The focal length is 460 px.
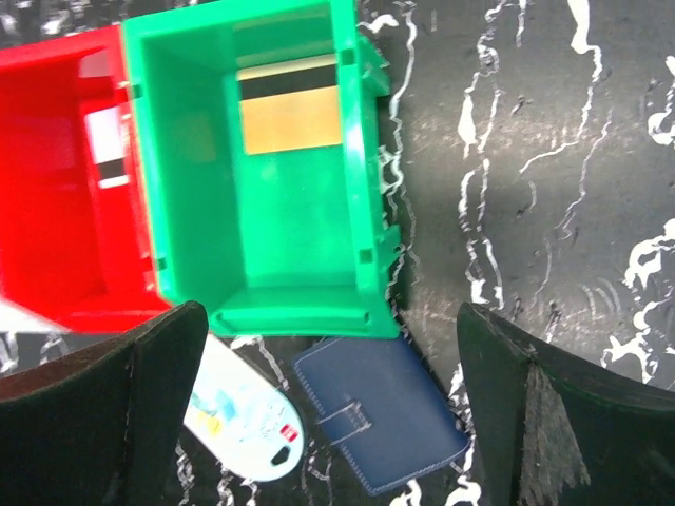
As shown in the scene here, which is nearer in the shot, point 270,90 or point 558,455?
point 558,455

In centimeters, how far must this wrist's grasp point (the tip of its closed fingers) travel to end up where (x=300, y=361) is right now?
15.5

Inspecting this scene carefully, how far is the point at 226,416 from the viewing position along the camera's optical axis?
0.345 m

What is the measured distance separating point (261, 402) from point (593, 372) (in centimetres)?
28.4

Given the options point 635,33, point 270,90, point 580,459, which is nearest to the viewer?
point 580,459

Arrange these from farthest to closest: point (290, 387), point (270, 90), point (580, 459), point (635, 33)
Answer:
1. point (290, 387)
2. point (270, 90)
3. point (635, 33)
4. point (580, 459)

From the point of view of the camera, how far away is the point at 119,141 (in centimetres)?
33.1

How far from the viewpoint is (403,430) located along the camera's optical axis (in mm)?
282

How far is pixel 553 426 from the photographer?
7.9 cm

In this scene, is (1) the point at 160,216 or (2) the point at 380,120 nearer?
(1) the point at 160,216

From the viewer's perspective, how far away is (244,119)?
11.81 inches

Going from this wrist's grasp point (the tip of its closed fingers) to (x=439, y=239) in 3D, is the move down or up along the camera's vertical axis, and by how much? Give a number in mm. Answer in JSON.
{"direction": "up", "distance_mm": 27}

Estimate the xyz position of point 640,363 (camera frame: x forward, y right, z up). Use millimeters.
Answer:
(255, 175, -64)

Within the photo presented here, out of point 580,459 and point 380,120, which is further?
point 380,120

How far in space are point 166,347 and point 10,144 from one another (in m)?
0.249

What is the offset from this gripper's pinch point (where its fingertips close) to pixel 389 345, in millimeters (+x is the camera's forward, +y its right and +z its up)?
(130, 35, -38)

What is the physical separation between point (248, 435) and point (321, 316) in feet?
0.460

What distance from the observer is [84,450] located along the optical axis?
82 millimetres

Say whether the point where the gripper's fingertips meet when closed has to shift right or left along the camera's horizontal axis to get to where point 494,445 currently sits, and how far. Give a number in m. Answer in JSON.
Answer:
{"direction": "right", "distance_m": 0.042}

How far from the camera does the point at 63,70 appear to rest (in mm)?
263

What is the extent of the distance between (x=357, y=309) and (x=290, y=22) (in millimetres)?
149

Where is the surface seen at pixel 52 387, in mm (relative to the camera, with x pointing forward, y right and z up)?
(78, -48, -23)

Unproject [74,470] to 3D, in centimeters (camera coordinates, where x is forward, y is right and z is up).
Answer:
(7.9, -4.5, -3.8)

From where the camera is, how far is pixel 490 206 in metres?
0.266

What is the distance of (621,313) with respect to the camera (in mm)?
254

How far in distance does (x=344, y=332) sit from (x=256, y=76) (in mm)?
171

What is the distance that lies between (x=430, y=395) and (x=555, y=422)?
0.210m
